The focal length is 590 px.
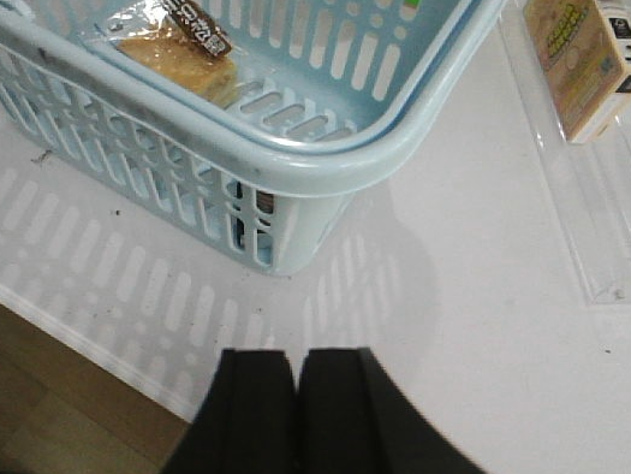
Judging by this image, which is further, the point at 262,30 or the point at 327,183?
the point at 262,30

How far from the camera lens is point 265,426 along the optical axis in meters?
0.09

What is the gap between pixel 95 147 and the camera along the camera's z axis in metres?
0.39

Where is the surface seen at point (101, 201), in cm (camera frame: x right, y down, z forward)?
(-15.5, -2.6, 42.3)

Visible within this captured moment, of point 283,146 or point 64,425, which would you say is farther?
point 64,425

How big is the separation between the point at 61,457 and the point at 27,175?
0.79m

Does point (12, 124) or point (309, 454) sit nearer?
point (309, 454)

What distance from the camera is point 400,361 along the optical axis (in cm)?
39.9

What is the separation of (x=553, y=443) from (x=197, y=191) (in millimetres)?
272

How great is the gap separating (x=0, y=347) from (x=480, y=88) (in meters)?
1.01

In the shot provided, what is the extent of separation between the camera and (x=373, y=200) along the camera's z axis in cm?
45.6

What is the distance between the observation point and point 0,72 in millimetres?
349

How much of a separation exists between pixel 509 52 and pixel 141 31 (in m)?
0.33

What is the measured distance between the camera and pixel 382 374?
10.2cm

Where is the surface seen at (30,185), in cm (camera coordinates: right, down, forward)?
(-20.7, -3.7, 42.2)

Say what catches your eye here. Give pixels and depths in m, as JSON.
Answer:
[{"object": "bread", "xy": [178, 49], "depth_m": 0.425}, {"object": "basket", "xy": [302, 158], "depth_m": 0.237}, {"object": "yellow box", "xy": [589, 40], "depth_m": 0.467}]

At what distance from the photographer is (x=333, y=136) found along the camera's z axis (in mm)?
472

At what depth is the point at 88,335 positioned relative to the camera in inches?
14.86
